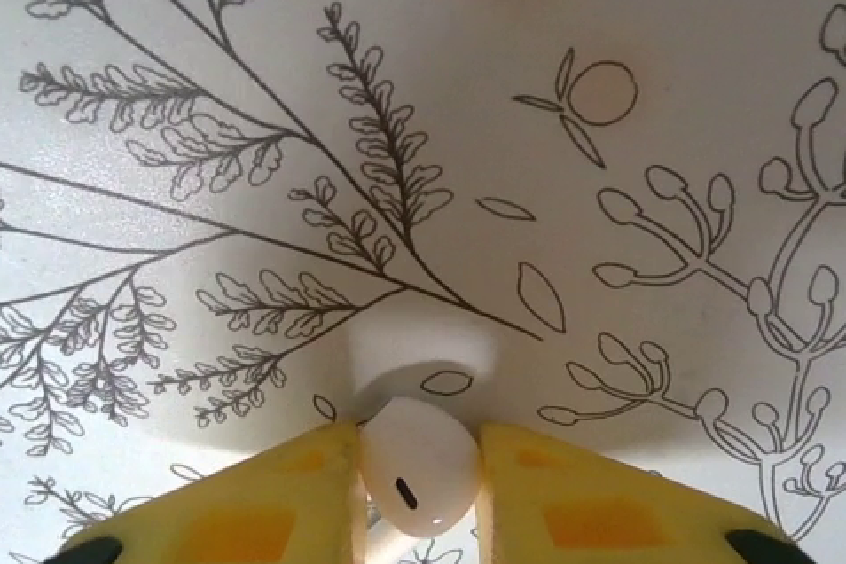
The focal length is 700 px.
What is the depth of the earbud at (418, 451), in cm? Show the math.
Physical span ≈ 1.8 cm
Endpoints: (415, 400), (425, 538)
Span in pixels = √((425 − 415)² + (538 − 400)²) = 138 px
Distance = focal length × physical span / span in pixels = 700 × 1.8 / 138 = 9.1 cm
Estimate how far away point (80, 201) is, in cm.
7.5
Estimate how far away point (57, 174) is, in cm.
7.3
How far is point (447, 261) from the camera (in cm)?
7.9
